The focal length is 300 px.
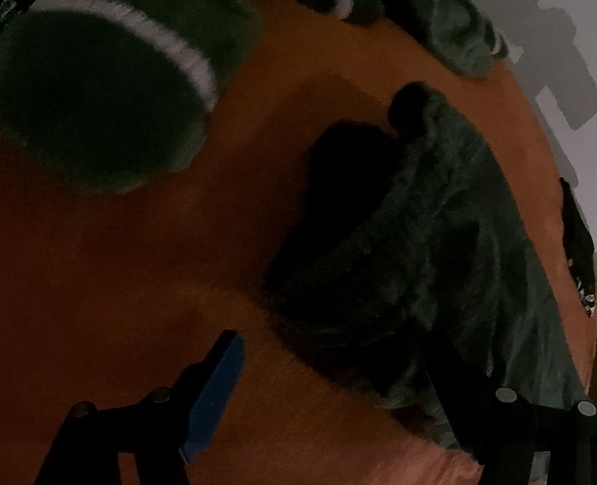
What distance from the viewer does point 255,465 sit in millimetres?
144

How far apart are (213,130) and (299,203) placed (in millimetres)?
67

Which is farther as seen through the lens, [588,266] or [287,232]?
[588,266]

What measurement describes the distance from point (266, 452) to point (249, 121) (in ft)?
0.649

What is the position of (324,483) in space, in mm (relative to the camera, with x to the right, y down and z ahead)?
(12, 164, 159)

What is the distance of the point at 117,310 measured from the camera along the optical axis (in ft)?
0.418

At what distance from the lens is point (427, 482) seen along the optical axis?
0.205 metres

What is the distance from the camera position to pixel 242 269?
0.528 ft

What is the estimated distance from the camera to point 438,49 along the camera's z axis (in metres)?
0.312

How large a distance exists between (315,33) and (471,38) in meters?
0.325

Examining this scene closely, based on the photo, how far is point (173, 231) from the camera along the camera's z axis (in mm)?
147

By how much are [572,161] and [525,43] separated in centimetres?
44.6

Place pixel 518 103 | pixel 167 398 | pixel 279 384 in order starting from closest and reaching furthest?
pixel 167 398 < pixel 279 384 < pixel 518 103

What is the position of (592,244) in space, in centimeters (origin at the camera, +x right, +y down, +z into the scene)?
(90.9, -0.4, 61.9)

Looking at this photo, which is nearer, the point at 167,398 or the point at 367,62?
the point at 167,398

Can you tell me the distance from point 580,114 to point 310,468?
1129 mm

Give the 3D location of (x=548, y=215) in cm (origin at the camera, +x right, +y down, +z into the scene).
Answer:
(48.7, -5.8, 44.9)

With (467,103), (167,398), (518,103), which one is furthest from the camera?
(518,103)

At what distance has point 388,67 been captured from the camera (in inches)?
10.09

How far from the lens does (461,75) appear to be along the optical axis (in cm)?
35.4

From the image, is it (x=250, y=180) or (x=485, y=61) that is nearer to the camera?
(x=250, y=180)

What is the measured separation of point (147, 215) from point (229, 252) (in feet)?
0.158

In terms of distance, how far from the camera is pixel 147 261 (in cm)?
13.9
